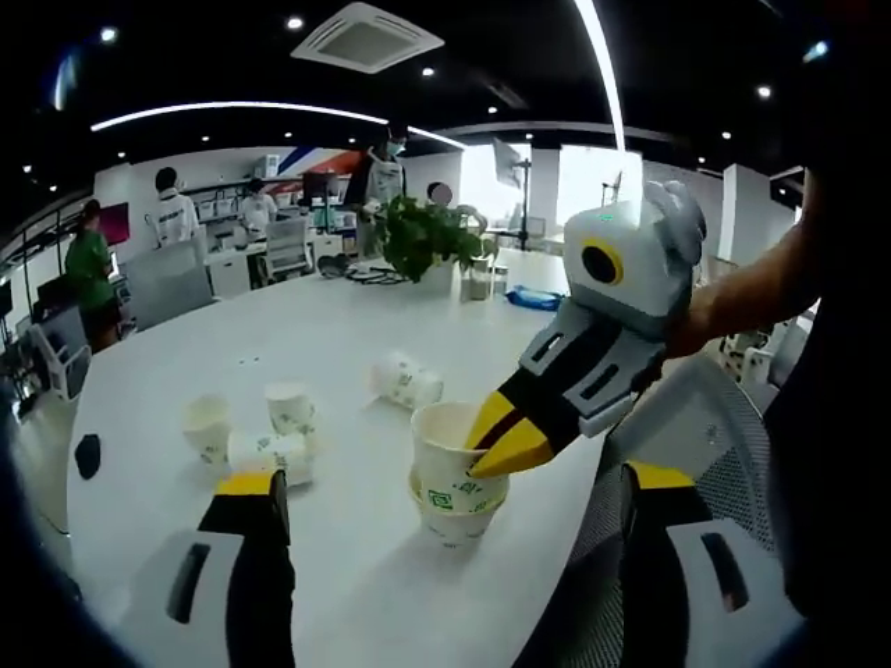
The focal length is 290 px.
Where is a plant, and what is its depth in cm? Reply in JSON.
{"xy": [419, 237], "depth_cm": 76.6}
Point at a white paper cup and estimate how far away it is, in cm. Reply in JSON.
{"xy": [440, 425], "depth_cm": 21.1}
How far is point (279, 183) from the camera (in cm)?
436.6
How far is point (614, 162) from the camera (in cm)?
419.2
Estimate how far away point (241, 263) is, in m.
2.22
